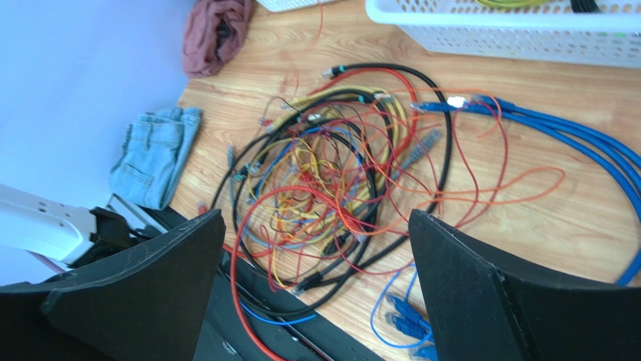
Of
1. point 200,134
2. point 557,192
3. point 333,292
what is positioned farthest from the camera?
point 200,134

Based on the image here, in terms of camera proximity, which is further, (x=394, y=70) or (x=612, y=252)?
(x=394, y=70)

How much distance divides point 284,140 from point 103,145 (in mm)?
489

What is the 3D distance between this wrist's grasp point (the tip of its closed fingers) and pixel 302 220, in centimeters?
26.9

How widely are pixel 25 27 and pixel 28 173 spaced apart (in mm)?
273

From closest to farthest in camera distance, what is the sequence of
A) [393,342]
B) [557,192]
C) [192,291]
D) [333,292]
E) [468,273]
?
[468,273] → [192,291] → [557,192] → [393,342] → [333,292]

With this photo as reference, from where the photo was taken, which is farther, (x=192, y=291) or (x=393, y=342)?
(x=393, y=342)

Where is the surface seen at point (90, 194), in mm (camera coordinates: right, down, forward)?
(-513, 34, 729)

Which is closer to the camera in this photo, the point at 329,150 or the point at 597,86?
the point at 597,86

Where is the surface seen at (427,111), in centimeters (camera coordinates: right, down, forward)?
(13.1, -8.0, 37.7)

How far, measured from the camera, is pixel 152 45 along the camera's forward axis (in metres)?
0.730

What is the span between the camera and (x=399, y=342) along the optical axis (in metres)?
0.320

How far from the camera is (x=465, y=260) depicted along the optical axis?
0.091 metres

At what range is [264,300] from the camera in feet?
1.419

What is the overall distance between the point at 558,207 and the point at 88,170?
33.07 inches

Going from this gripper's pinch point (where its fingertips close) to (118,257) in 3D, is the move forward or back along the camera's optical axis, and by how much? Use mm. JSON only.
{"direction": "back", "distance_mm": 60}

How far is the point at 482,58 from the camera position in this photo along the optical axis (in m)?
0.376

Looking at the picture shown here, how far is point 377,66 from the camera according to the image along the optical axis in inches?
17.74

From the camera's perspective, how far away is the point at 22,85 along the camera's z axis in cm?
59.6

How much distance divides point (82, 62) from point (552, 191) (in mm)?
815

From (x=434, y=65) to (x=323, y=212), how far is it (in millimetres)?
234

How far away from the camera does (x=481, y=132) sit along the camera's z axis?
0.347 metres

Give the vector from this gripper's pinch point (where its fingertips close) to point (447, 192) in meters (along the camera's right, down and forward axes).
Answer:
(0.140, -0.003, 0.192)

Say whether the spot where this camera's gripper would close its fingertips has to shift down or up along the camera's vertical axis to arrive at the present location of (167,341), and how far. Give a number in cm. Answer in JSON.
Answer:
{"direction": "down", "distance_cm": 3.1}

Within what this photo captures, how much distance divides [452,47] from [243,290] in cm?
41.3

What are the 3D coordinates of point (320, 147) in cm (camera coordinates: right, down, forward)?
(0.6, -4.6, 46.2)

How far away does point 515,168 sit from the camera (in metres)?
0.318
